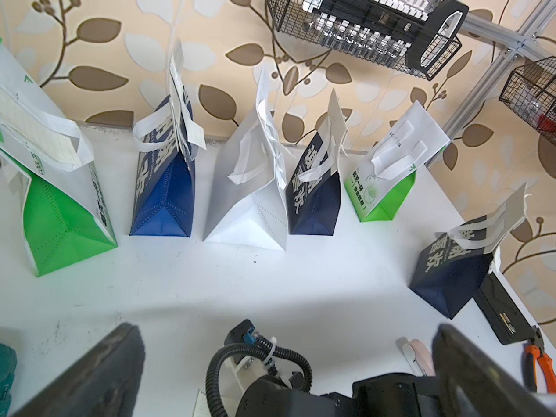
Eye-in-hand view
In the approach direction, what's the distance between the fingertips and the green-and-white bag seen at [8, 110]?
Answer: 275 mm
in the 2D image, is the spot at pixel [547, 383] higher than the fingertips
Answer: Nope
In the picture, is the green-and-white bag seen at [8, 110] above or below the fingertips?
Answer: Above
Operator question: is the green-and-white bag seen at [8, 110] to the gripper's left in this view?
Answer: Yep
